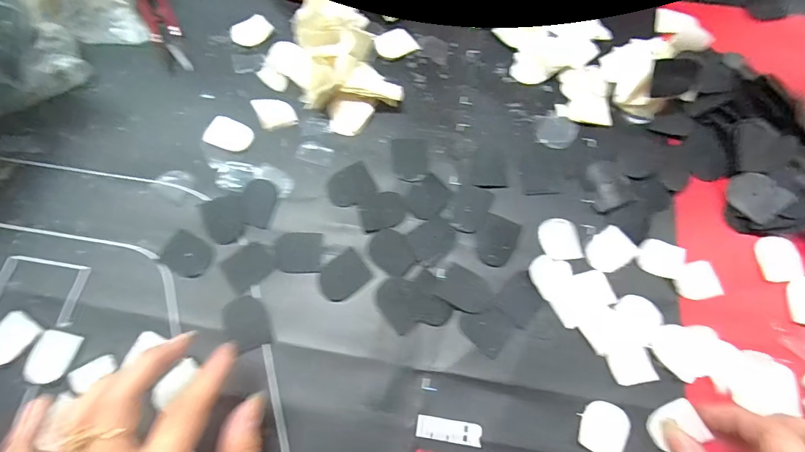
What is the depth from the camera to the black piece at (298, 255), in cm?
28.0
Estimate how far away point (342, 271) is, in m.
0.274
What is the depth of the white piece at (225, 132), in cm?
31.0
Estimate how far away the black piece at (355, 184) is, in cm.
29.6
